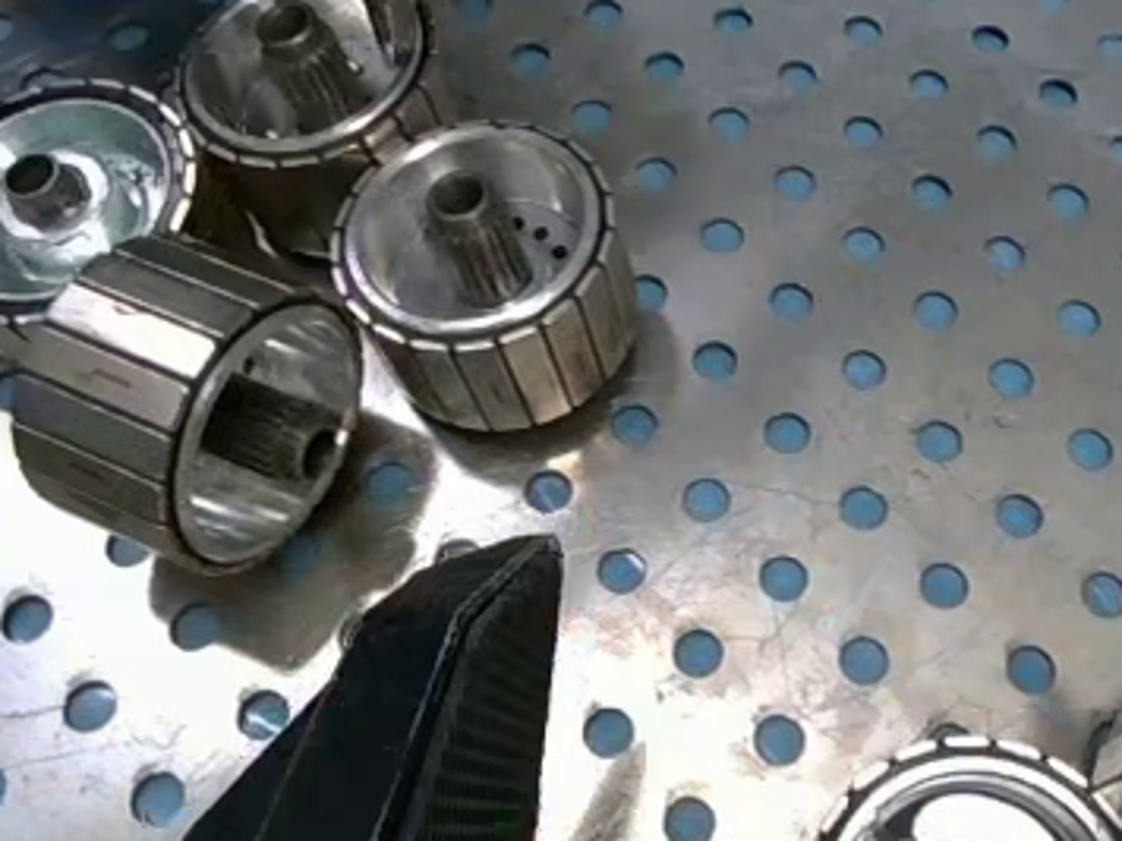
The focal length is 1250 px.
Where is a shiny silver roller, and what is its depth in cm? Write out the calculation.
Position in the image: (190, 385)
Edge pixels: (36, 331), (334, 468)
Size in the image = sqrt((334 - 36)^2 + (468 - 331)^2) = 328 px
Physical size: about 3.7 cm
Distance from the camera = focal length * physical size / size in the image = 1250 * 3.7 / 328 = 14.1 cm
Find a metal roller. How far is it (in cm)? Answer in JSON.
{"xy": [294, 96], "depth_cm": 16.7}
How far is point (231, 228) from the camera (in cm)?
16.8
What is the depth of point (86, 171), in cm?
15.5
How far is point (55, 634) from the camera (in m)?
0.156
